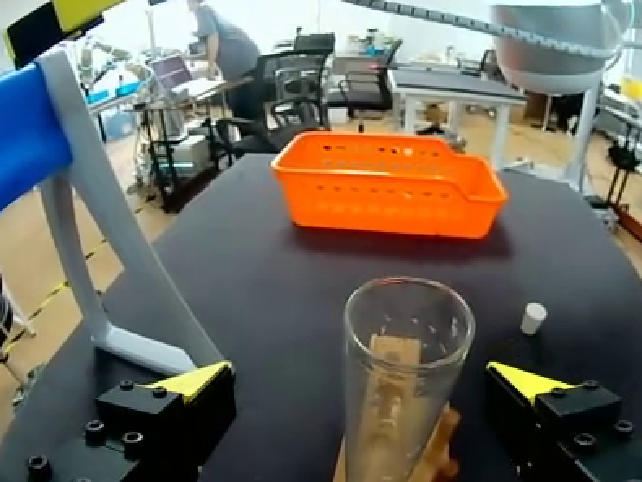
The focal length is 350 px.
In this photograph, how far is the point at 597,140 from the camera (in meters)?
3.464

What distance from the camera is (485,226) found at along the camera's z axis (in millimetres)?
403

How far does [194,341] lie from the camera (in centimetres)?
23.4

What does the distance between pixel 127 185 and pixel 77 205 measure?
0.502 metres

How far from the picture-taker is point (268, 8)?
430.0 centimetres

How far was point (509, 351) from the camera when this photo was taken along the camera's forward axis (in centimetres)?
27.5

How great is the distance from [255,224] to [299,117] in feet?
4.809

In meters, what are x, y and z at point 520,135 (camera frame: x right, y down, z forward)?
(2.223, -1.208, 3.291)

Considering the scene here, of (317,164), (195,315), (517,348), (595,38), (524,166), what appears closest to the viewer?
(595,38)

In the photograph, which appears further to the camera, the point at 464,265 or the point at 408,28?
the point at 408,28

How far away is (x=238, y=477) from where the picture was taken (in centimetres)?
20.2

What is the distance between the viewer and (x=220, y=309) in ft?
1.142

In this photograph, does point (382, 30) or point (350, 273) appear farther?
point (382, 30)

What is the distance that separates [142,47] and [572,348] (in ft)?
9.719

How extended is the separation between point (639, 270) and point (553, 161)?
5.330 ft

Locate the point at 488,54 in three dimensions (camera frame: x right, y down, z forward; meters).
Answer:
(2.159, -2.512, 3.708)

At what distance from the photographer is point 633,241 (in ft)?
5.227

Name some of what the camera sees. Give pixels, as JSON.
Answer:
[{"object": "test tube", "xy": [402, 388]}]
